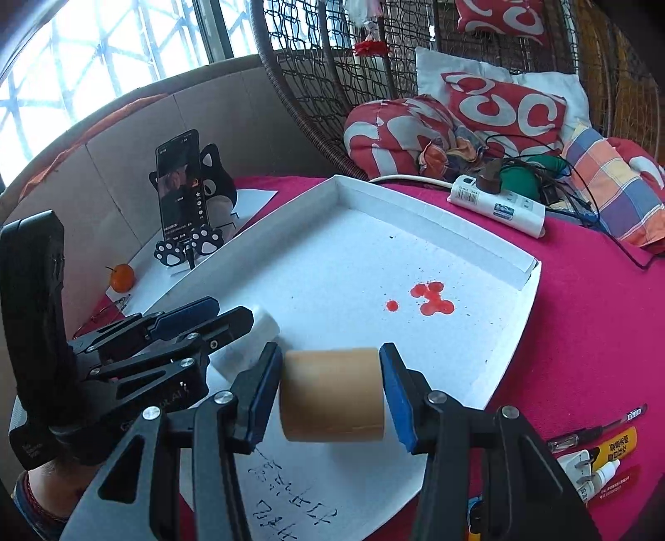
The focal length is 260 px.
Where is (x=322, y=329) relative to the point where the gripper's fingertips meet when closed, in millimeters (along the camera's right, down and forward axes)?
(-7, 3, 78)

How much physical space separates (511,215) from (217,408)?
0.31m

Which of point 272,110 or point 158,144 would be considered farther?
point 272,110

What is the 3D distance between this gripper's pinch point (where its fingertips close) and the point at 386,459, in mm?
85

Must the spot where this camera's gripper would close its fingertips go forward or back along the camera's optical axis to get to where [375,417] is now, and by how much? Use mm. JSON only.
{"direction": "back", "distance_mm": 38}

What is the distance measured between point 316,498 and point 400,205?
0.27m

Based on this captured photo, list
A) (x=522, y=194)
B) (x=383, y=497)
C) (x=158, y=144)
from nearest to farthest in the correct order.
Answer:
(x=383, y=497)
(x=522, y=194)
(x=158, y=144)

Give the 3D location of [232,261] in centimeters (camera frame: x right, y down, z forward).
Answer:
(-10.2, -2.0, 25.6)

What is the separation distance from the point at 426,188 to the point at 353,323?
23.3 cm

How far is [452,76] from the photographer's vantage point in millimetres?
465

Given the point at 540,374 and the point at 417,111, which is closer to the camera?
the point at 540,374

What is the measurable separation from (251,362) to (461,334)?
0.16 metres

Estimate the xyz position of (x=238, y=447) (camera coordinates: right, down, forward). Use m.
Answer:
(-0.027, 0.049, 0.060)

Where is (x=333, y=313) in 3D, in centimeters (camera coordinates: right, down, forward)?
(0.3, 2.7, 21.6)

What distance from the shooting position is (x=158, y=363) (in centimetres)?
10.0

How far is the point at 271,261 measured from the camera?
0.27 m

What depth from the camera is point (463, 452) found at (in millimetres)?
49

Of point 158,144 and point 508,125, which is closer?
point 158,144

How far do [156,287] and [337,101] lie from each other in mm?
506

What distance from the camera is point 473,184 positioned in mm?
265

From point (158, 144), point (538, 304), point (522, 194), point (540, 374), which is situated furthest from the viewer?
point (158, 144)

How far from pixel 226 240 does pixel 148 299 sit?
0.452ft

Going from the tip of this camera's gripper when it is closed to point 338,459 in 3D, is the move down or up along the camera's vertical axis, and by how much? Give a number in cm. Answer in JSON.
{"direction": "down", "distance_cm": 8.0}

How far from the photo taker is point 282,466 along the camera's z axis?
13.9cm

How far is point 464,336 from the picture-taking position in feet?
0.58

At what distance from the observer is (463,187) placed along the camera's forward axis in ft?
0.87

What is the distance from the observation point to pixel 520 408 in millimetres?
128
